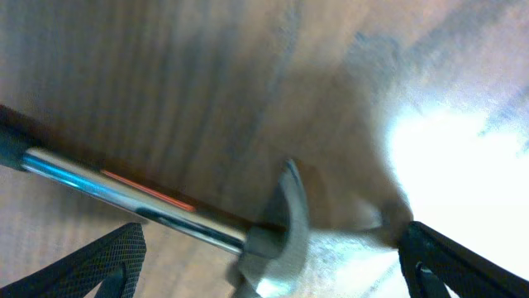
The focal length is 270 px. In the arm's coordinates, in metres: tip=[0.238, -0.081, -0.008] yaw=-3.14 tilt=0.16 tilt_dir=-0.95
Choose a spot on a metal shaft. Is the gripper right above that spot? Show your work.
Metal shaft: pixel (221, 230)
Going straight down, the gripper lands at: (261, 246)
Error right in the image ~ -0.014 m
Error up in the image ~ 0.005 m
Image right, in the arm's axes = (cos(yaw), sin(yaw)) = (cos(-3.14), sin(-3.14)) = (-1.000, -0.002)
Image up, in the arm's axes = (-sin(yaw), cos(yaw)) = (0.002, -1.000)
Move = error right * image right + error up * image up = -0.014 * (-1.000, -0.002) + 0.005 * (0.002, -1.000) = (0.014, -0.005) m
Goal = tip + move = (0.238, -0.081) + (0.014, -0.005) = (0.252, -0.086) m
Distance to move = sqrt(0.014**2 + (-0.005)**2) = 0.015 m
Lined up (within 0.02 m)? 0.015 < 0.02, so yes
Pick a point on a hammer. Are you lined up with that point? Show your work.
Hammer: pixel (269, 242)
Going straight down, the gripper lands at: (261, 246)
Error right in the image ~ 0.003 m
Error up in the image ~ 0.004 m
Image right, in the arm's axes = (cos(yaw), sin(yaw)) = (cos(-3.14), sin(-3.14)) = (-1.000, -0.002)
Image up, in the arm's axes = (-sin(yaw), cos(yaw)) = (0.002, -1.000)
Move = error right * image right + error up * image up = 0.003 * (-1.000, -0.002) + 0.004 * (0.002, -1.000) = (-0.003, -0.004) m
Goal = tip + move = (0.238, -0.081) + (-0.003, -0.004) = (0.235, -0.085) m
Distance to move = sqrt((-0.003)**2 + (-0.004)**2) = 0.005 m
Lined up (within 0.02 m)? 0.005 < 0.02, so yes
